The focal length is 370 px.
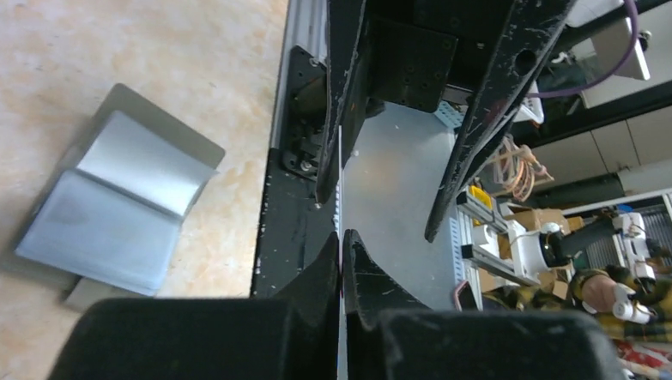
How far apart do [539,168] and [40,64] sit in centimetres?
315.9

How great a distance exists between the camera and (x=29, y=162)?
270mm

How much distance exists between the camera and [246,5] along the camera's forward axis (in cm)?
49.1

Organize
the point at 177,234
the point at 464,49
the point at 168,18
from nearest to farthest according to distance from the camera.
the point at 464,49, the point at 177,234, the point at 168,18

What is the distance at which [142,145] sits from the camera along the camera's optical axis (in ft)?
0.990

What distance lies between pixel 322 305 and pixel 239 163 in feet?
1.170

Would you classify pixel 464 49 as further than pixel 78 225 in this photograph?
No

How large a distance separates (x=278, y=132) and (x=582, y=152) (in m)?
4.627

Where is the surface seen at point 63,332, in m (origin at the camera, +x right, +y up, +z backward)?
(-0.189, -0.099, -0.259)

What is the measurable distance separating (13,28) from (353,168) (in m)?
0.403

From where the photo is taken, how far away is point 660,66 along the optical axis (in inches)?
144.03

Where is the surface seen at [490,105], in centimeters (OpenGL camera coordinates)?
(6.2, 3.3, -14.6)

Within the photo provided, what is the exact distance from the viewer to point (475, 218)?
2.879 feet

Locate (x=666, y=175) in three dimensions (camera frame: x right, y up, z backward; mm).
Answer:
(3325, 147, -3613)

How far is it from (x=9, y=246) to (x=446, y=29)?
0.301 metres

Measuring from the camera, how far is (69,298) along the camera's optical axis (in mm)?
262

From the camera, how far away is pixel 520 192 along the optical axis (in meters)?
2.791

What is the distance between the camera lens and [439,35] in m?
0.169

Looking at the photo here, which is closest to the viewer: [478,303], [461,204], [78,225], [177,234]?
[78,225]

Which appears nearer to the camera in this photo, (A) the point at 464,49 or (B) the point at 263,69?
(A) the point at 464,49

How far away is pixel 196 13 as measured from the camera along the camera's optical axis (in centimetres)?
42.3

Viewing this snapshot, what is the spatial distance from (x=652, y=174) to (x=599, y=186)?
473 mm

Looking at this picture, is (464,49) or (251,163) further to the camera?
(251,163)
